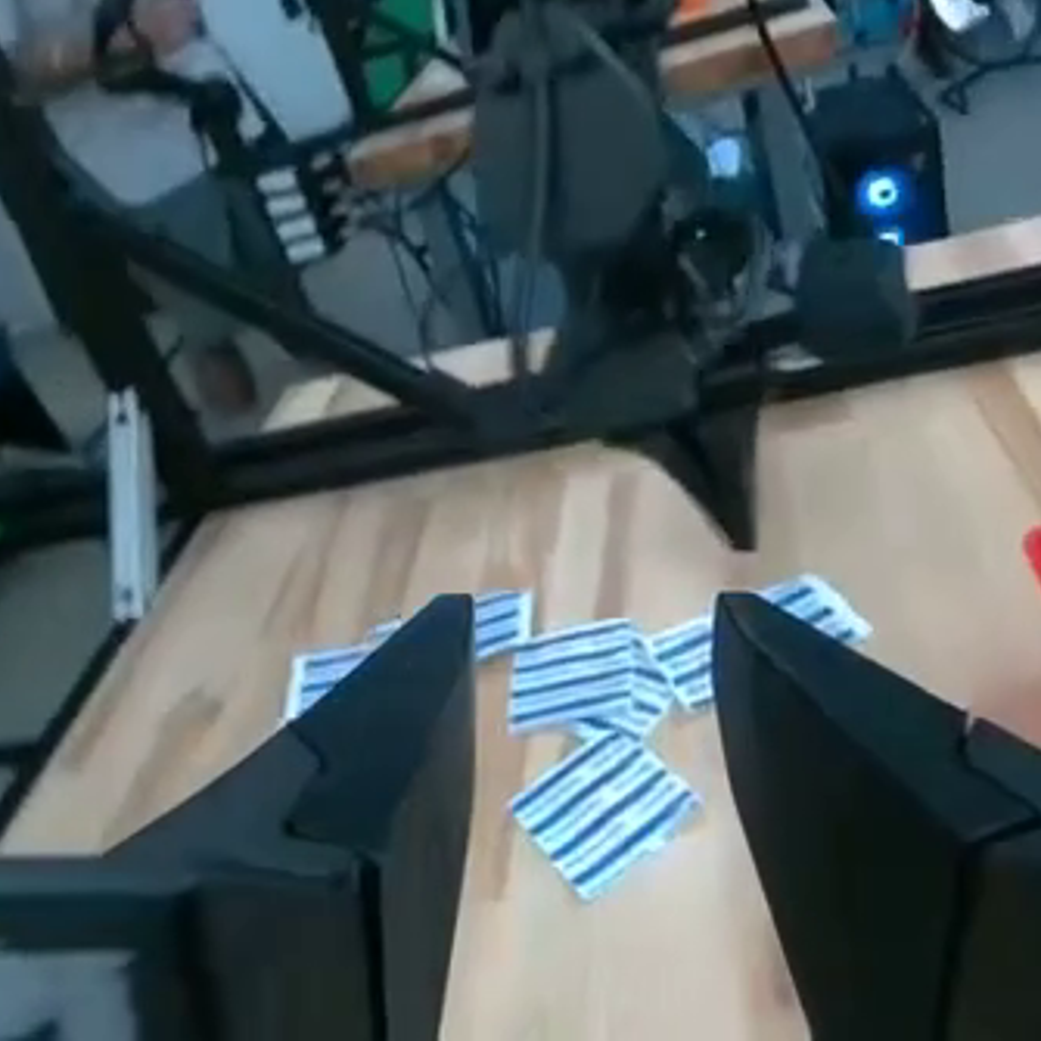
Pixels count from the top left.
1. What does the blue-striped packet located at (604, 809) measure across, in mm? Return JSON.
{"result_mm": 61}
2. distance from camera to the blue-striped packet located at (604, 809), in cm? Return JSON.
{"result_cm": 41.0}
